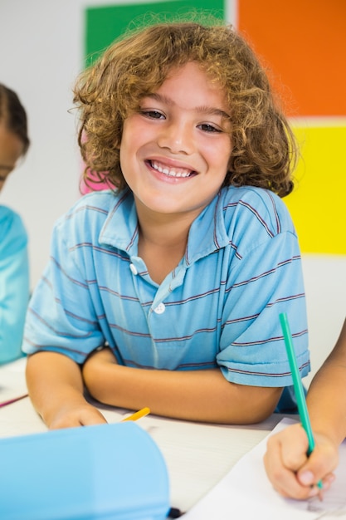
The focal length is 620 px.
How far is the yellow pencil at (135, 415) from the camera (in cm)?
64.3
